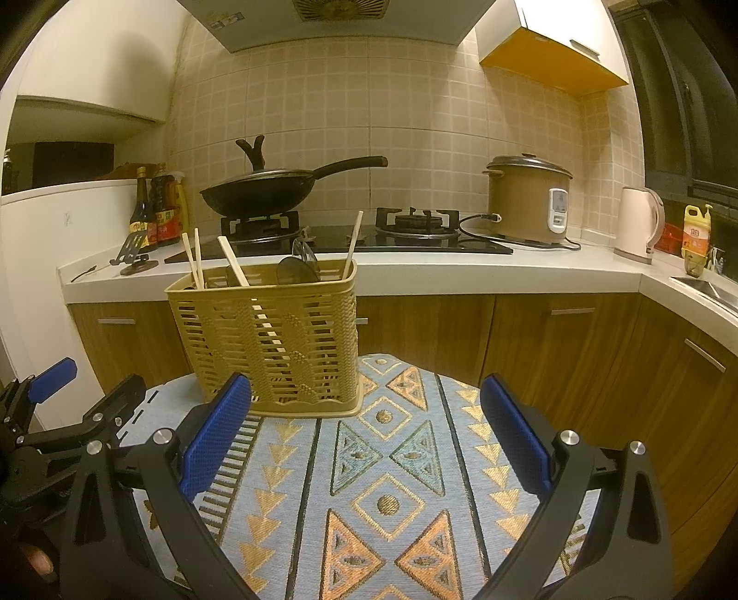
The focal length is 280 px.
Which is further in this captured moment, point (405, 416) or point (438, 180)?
point (438, 180)

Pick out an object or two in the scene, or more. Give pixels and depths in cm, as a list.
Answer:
- patterned cloth [392,462]: 21.9 cm

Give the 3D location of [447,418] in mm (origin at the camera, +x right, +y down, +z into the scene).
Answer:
(81, 120, 263)

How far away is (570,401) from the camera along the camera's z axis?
0.596 meters

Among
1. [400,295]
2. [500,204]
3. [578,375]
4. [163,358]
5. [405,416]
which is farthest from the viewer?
[500,204]

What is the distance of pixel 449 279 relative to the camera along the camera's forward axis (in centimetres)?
43.4

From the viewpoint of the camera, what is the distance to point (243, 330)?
0.235m

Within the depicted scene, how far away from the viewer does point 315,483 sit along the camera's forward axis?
0.199m

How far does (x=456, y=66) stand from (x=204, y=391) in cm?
123.1

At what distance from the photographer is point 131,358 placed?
478 millimetres

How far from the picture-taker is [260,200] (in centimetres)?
59.4

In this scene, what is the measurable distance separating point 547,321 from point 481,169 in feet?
2.246

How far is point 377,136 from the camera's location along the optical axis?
874 millimetres

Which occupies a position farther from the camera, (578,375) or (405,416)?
(578,375)

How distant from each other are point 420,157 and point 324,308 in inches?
34.57

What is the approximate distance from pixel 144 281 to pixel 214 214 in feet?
2.037

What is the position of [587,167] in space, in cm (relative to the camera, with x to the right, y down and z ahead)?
(97.9, -59.3, 87.8)

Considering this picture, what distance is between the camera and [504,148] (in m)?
0.893
